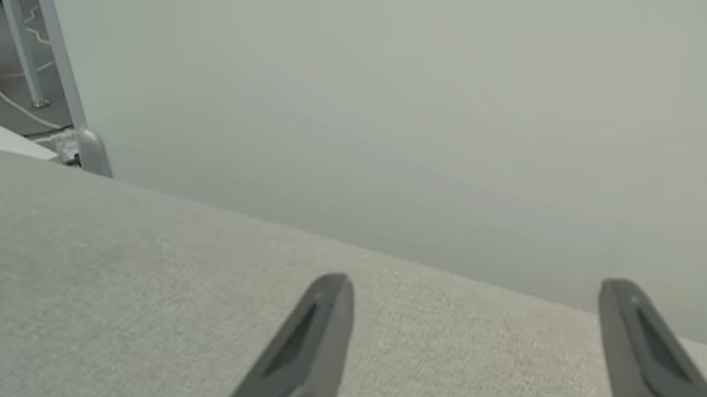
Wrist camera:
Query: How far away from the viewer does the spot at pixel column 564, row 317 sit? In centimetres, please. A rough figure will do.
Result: 43 cm
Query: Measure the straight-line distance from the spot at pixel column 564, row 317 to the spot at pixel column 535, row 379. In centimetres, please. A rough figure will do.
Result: 8 cm
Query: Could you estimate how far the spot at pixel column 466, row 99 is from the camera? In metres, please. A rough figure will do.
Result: 0.60 m
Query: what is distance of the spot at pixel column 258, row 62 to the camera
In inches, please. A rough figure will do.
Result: 28 in
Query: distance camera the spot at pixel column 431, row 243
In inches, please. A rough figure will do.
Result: 28 in
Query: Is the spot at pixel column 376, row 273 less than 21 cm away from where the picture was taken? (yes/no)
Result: no
